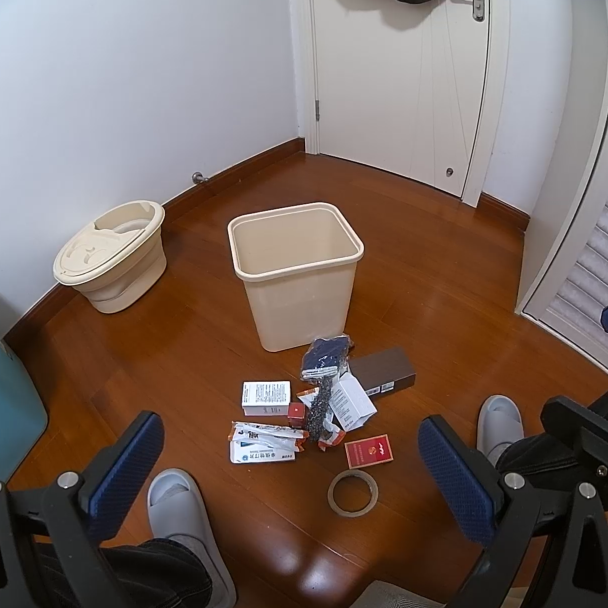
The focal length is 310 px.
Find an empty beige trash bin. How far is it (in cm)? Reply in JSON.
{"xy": [297, 276], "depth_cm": 53.1}
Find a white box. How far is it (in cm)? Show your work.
Location: (267, 396)
Opposite edges: (241, 398), (291, 398)
Apparent size = 291 - 241 = 50 px
Physical size ≈ 9.8 cm
Distance = focal length · physical size / apparent size = 310 · 9.8 / 50 = 60.8 cm
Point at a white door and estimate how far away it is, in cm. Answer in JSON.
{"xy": [398, 79], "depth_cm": 91.1}
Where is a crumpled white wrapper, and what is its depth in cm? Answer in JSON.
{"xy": [264, 442], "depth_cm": 56.1}
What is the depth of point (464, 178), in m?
1.055
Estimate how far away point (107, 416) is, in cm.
62.3
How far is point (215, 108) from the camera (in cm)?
97.5
